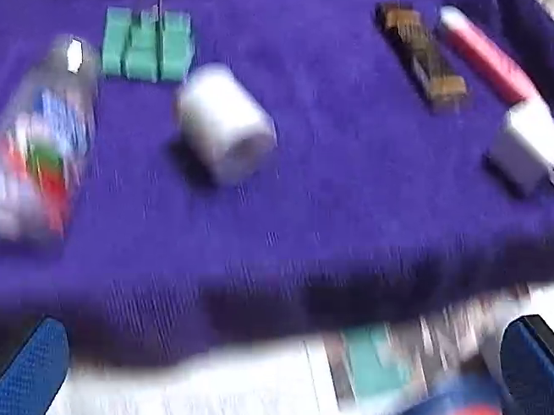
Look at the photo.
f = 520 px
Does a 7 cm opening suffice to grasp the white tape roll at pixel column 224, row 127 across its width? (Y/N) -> Y
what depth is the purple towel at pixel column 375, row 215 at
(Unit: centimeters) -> 20.1 cm
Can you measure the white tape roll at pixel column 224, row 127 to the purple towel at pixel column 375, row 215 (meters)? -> 0.067 m
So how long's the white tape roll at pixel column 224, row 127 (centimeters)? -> 4.3 cm
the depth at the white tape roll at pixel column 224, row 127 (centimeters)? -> 18.6 cm
